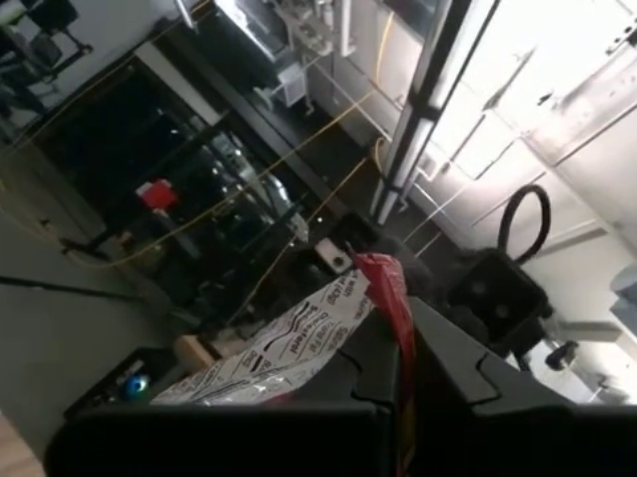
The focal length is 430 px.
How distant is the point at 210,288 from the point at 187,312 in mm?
397

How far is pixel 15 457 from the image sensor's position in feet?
2.166

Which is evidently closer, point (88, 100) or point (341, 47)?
point (341, 47)

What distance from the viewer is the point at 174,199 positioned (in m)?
4.621

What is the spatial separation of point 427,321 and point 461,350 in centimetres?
1.5

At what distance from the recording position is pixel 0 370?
87.18 inches

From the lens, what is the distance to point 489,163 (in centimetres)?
318.7

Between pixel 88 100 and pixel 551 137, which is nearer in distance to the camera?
pixel 551 137

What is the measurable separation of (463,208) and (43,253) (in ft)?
11.762

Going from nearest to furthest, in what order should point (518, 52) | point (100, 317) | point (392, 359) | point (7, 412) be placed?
1. point (392, 359)
2. point (7, 412)
3. point (518, 52)
4. point (100, 317)

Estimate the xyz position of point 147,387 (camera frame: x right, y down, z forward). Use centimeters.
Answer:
(-82.8, 73.3, 218.8)

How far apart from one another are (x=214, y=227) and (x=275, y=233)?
0.640 m

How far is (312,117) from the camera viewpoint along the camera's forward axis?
4.866m

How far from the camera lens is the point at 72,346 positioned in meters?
2.879

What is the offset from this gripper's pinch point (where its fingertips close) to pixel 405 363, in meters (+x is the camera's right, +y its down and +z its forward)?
(-0.005, 0.004, -0.025)

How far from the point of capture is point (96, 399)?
2.255m

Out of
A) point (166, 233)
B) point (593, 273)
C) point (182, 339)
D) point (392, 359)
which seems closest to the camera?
point (392, 359)

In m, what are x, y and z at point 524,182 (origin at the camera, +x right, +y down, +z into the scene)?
(1.527, -0.418, 3.038)

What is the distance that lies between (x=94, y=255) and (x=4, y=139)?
5.103 ft

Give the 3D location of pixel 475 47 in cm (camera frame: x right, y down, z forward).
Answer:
(59.6, -72.7, 157.5)

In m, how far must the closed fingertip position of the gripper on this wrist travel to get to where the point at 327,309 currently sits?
0.023

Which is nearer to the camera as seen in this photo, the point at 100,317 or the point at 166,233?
the point at 100,317

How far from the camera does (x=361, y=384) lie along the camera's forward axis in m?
0.062

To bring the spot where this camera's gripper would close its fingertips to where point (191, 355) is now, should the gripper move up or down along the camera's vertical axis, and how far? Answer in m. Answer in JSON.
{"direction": "down", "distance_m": 0.453}

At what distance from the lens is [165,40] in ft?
16.203

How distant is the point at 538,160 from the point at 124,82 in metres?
4.368

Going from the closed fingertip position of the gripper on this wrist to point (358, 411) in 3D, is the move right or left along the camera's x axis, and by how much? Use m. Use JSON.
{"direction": "left", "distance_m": 0.018}
